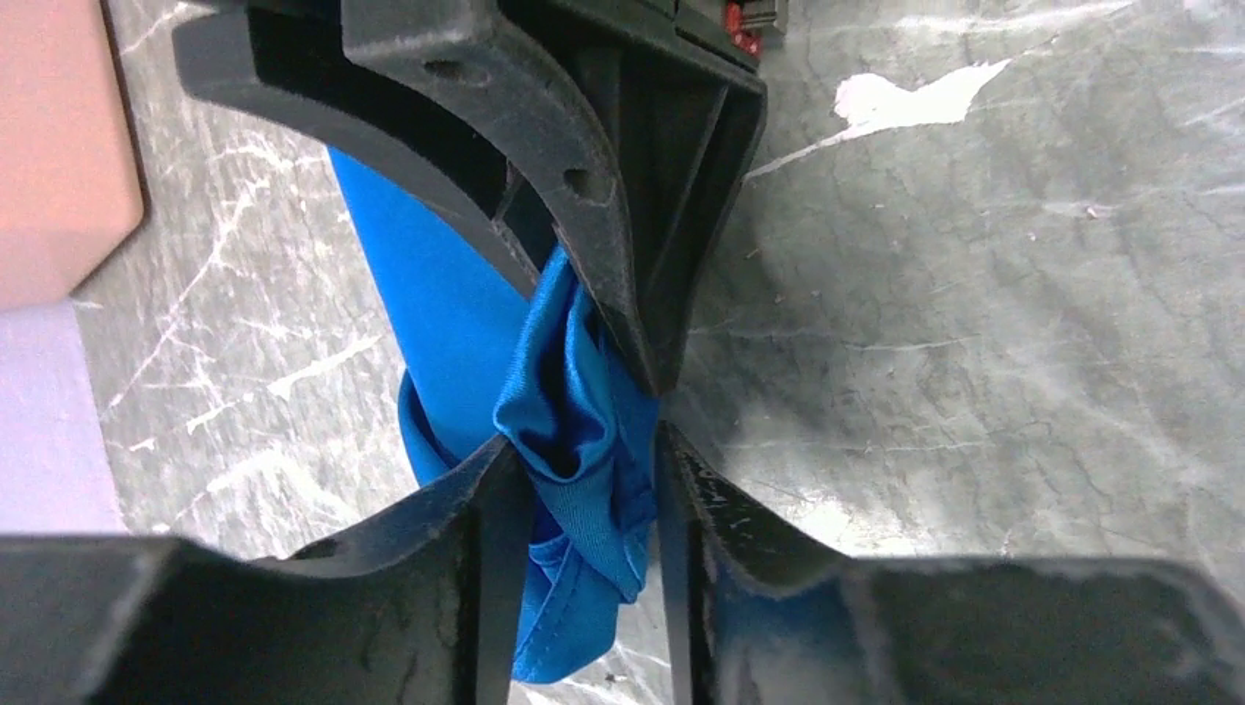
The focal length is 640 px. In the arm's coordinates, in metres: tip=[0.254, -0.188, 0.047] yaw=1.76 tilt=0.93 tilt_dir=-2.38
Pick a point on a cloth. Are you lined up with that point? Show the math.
Cloth: pixel (516, 373)
Where the gripper would land if lowered straight down: (595, 430)
Offset right in the picture ≈ -0.005 m
Offset up in the picture ≈ 0.016 m
Picture right, in the arm's axes = (cos(yaw), sin(yaw)) = (cos(1.76), sin(1.76)) = (-0.188, 0.982)
Picture up, in the arm's axes = (-sin(yaw), cos(yaw)) = (-0.982, -0.188)
Move = offset right × picture right + offset up × picture up = -0.005 × (-0.188, 0.982) + 0.016 × (-0.982, -0.188) = (-0.015, -0.008) m
Goal = tip + move = (0.254, -0.188) + (-0.015, -0.008) = (0.239, -0.196) m
Distance to move = √((-0.015)² + (-0.008)²) = 0.017 m
Lined up (within 0.02 m)? 0.017 < 0.02, so yes
